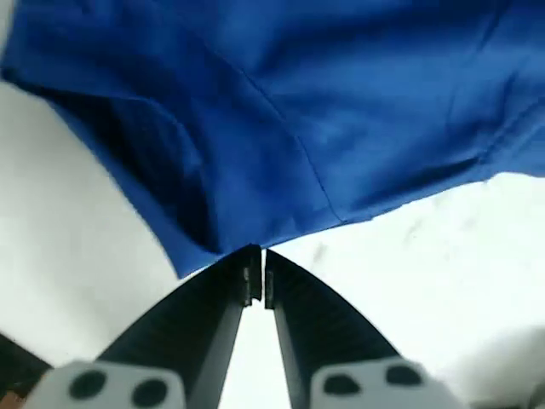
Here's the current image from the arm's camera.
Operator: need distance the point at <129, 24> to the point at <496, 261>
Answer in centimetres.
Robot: approximately 18.0 centimetres
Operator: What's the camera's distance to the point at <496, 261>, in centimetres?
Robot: approximately 17.6 centimetres
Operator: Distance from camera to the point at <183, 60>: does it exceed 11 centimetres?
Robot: yes
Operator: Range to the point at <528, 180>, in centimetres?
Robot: approximately 15.6 centimetres
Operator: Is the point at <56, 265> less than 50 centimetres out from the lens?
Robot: yes
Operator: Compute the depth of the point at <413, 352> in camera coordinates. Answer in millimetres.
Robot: approximately 210 millimetres
